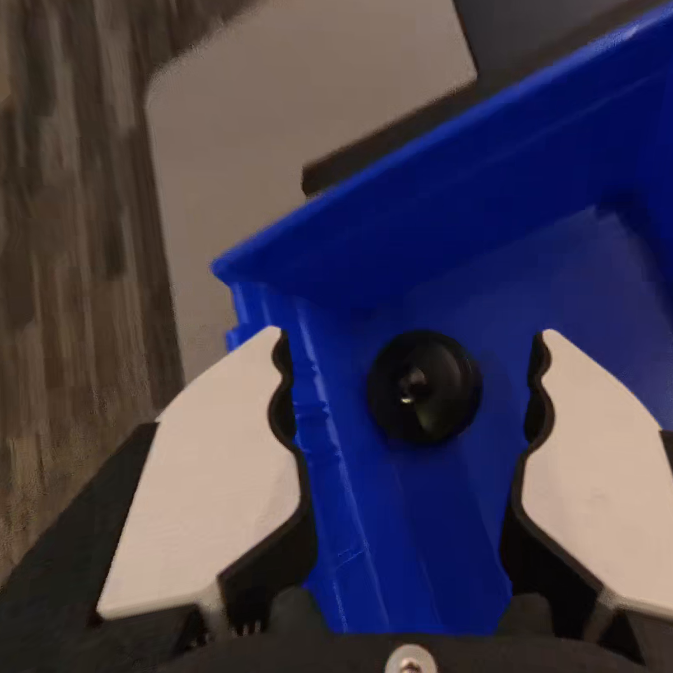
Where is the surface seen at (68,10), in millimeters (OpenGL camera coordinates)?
(-1014, 1274, -2073)

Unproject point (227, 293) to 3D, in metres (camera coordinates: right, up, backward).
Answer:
(-0.075, 0.031, -0.357)

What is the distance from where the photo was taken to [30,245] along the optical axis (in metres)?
1.936

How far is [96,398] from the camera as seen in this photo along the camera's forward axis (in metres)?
1.593

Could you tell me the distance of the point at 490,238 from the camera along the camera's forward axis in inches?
9.61

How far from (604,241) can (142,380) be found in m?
1.470

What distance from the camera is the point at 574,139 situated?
0.183 meters

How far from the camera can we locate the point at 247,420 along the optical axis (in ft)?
0.308

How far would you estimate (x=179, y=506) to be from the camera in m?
0.076

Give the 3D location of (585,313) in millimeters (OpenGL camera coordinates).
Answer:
(135, 12, -223)

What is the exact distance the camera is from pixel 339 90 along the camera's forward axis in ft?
1.102

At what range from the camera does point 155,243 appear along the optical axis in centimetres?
156.8

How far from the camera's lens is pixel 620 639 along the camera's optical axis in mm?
52
